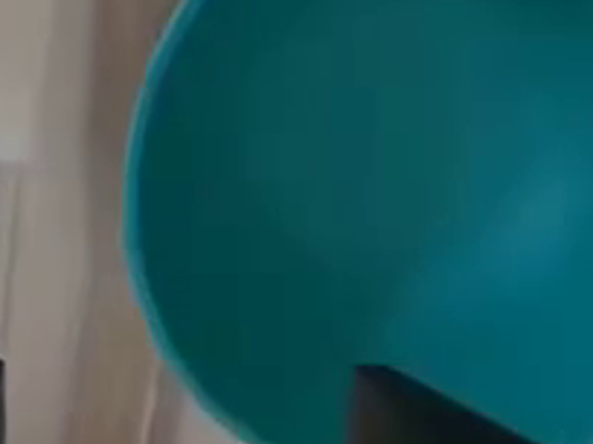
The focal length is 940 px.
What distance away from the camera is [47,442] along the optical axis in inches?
11.23

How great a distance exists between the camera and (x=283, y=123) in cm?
26.2

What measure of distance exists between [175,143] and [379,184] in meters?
0.078

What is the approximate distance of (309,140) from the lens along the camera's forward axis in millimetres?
267

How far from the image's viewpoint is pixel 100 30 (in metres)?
0.251

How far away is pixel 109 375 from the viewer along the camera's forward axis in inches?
11.16

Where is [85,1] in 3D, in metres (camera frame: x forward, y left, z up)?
(0.248, 0.057, 0.059)

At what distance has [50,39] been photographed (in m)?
0.248

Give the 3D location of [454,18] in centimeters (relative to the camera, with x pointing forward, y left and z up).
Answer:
(26.6, -4.0, 5.4)

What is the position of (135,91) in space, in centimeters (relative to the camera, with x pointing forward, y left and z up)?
(25.9, 4.5, 3.6)

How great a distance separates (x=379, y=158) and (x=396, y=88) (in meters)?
0.020

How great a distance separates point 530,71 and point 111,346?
0.463 ft

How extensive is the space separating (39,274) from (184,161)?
0.071 m

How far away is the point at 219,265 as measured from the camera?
0.236 metres

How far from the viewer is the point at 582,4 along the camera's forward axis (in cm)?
25.3

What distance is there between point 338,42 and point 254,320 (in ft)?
0.260

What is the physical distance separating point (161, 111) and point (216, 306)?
5.4 cm

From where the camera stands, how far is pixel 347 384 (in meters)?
0.252
